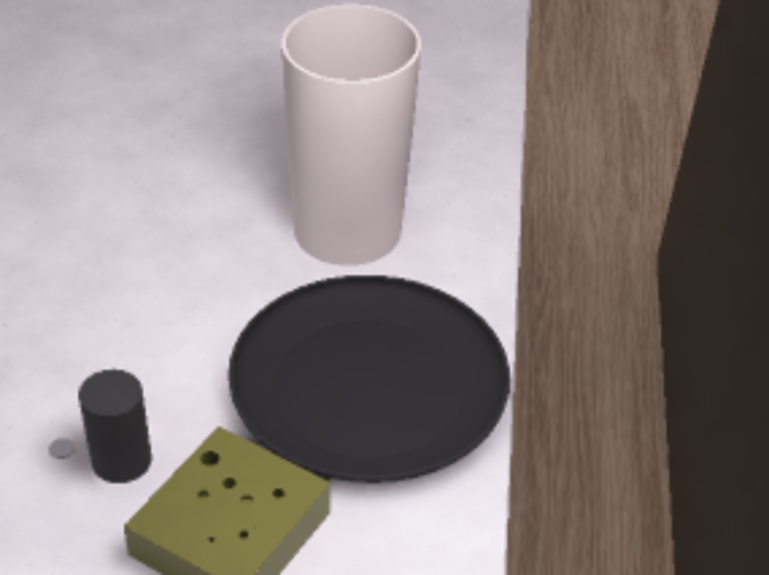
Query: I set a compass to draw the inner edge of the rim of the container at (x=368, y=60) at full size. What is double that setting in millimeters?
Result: 106 millimeters.
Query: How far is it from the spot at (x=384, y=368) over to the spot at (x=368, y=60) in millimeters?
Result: 269 millimeters.
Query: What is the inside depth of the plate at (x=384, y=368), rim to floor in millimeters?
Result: 19 millimeters.
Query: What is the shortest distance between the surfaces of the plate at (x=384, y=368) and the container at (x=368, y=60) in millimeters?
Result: 34 millimeters.
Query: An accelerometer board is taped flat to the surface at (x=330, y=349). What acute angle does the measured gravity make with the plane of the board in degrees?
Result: 90 degrees.
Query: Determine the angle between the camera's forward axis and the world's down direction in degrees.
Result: 47 degrees.
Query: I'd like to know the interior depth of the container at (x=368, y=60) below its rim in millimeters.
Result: 190 millimeters.
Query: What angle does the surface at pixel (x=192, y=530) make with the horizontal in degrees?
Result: 0 degrees.
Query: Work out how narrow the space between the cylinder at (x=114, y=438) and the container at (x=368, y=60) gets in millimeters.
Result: 252 millimeters.
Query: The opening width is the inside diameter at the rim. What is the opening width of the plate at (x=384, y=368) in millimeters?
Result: 220 millimeters.
